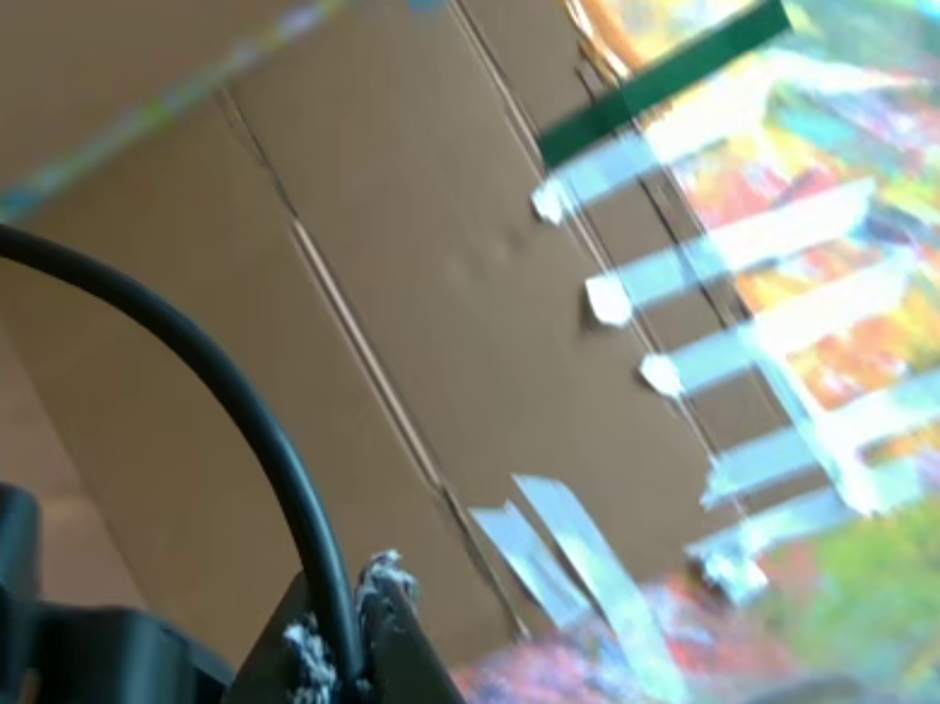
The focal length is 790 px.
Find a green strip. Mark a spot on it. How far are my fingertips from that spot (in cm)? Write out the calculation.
Where the fingertips would meet: at (346, 608), depth ≈ 9.5 cm
Green strip: at (707, 54), depth ≈ 90.2 cm
Forward = object depth − fingertip depth = 90.2 − 9.5 = 80.7 cm
Right of the fingertips ≈ 41.0 cm
Down from the fingertips ≈ -35.5 cm
Straight-line distance = √(forward² + right² + down²) = √(80.7² + 41.0² + (-35.5)²) = 97.2 cm
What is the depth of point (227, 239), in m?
1.033
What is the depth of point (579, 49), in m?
0.928
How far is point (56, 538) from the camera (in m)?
0.974
